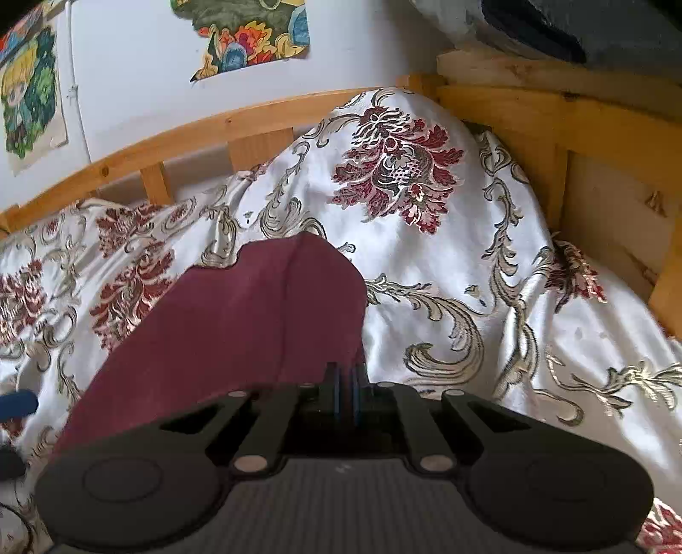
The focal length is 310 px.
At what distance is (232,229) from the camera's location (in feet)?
1.23

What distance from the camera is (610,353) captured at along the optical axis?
0.15 meters

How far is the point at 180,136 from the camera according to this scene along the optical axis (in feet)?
1.55

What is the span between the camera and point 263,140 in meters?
0.50

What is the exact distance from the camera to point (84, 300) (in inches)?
14.17

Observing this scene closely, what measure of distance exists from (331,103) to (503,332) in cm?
47.2

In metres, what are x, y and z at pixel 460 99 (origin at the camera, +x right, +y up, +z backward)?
(0.174, 0.295, -0.387)

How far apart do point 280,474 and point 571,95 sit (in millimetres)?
330

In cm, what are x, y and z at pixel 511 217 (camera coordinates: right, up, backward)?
(15.8, 7.4, -26.4)

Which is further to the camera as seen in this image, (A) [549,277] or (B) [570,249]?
(B) [570,249]

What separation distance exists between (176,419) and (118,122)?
0.72 meters

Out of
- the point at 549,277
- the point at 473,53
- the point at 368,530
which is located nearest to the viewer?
the point at 368,530

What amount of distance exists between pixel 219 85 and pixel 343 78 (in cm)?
24.5

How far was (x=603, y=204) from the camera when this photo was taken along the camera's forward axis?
209 mm

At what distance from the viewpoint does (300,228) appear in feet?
1.09

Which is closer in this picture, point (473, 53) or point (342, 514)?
point (342, 514)

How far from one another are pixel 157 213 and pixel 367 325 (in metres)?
0.49

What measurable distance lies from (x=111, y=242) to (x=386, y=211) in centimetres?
51.0

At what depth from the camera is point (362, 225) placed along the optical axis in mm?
304

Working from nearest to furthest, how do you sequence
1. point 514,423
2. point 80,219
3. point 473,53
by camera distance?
1. point 514,423
2. point 473,53
3. point 80,219

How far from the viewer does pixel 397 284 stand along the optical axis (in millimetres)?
267

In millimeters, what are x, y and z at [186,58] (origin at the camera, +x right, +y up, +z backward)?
(-314, 470, -437)

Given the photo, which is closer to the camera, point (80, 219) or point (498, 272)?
point (498, 272)
